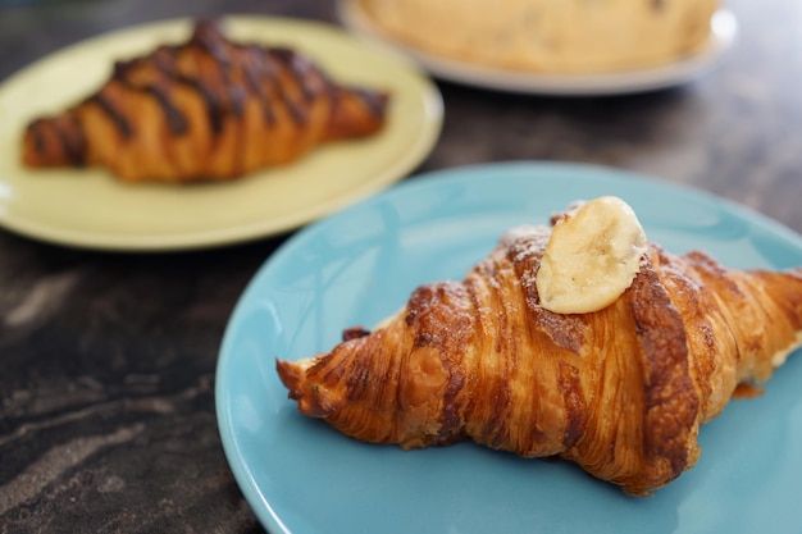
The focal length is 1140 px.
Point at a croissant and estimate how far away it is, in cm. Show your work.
Position in the image: (204, 113)
Endpoints: (24, 133), (386, 92)
Size in pixels = √((386 − 24)² + (133 − 92)²) = 364 px
Actual size ≈ 14.8 cm
Distance = focal length × actual size ÷ size in pixels = 1140 × 14.8 ÷ 364 = 46.4 cm
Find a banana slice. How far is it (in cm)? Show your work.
Position in the image: (591, 256)
Endpoints: (551, 310), (628, 205)
Size in pixels = √((628 − 551)² + (310 − 205)²) = 130 px
Actual size ≈ 3.7 cm
Distance = focal length × actual size ÷ size in pixels = 1140 × 3.7 ÷ 130 = 32.4 cm
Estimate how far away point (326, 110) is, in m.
0.484
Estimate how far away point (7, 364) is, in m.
0.382
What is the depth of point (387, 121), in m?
0.497
